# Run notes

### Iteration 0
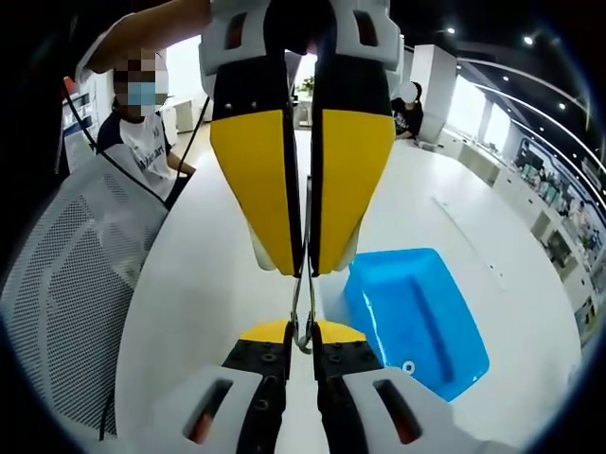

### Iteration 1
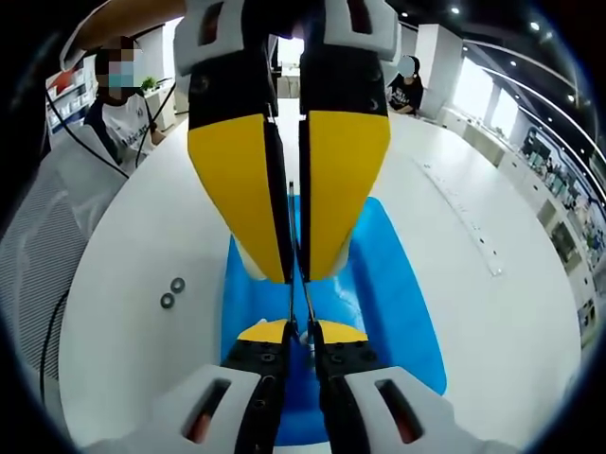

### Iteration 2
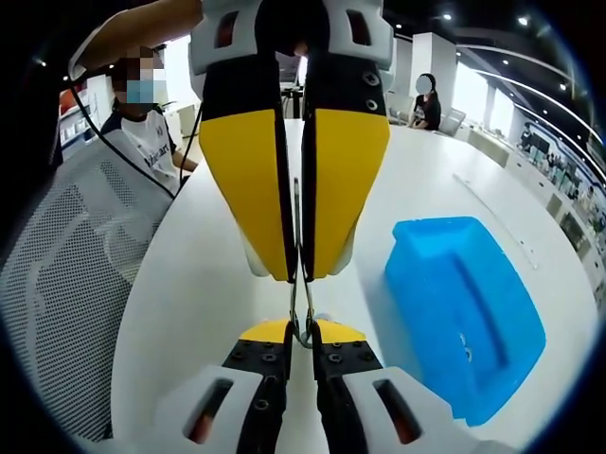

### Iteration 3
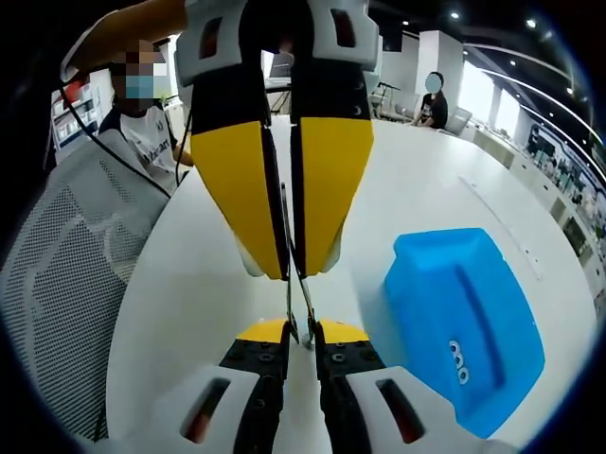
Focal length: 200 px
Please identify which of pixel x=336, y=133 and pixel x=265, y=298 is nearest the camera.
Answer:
pixel x=336, y=133
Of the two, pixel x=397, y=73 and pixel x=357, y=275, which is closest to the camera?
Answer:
pixel x=357, y=275
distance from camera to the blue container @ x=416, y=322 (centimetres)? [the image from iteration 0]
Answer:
18.9
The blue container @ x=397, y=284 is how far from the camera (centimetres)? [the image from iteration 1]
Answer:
13.0
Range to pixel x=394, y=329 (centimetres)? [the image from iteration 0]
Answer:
18.5
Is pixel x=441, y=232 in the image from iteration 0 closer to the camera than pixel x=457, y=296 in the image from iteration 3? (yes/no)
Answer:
no
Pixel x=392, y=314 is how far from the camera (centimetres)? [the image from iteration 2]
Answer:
14.5
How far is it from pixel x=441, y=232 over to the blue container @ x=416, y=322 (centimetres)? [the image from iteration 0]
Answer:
21.8
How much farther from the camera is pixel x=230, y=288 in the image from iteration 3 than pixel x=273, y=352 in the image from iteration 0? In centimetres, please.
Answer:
9.0
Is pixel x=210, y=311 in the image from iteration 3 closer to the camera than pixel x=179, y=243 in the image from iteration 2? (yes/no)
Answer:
yes
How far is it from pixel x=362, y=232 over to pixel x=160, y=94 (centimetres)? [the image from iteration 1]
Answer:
360.7
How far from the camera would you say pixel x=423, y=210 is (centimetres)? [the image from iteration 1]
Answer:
24.8
